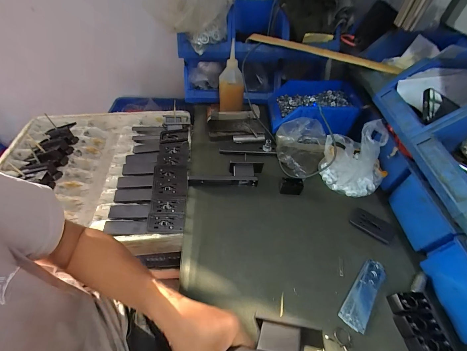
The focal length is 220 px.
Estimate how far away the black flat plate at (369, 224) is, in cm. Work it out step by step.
Opposite edges: (350, 213), (393, 237)
Real size ≈ 11.0 cm
Apparent size = √((393 - 350)² + (237 - 213)²) = 49 px
Distance = focal length × real size / apparent size = 220 × 11.0 / 49 = 49.4 cm
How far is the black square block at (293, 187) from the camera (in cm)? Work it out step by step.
Opposite edges: (279, 186), (303, 186)
Real size ≈ 6.0 cm
Apparent size = 303 - 279 = 24 px
Distance = focal length × real size / apparent size = 220 × 6.0 / 24 = 55.0 cm
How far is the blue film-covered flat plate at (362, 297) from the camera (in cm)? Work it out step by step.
Opposite edges: (375, 260), (350, 327)
Real size ≈ 13.2 cm
Apparent size = √((375 - 350)² + (327 - 260)²) = 72 px
Distance = focal length × real size / apparent size = 220 × 13.2 / 72 = 40.3 cm
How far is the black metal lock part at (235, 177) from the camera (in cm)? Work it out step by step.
Opposite edges: (188, 175), (257, 176)
Real size ≈ 17.2 cm
Apparent size = √((257 - 188)² + (176 - 175)²) = 69 px
Distance = focal length × real size / apparent size = 220 × 17.2 / 69 = 54.8 cm
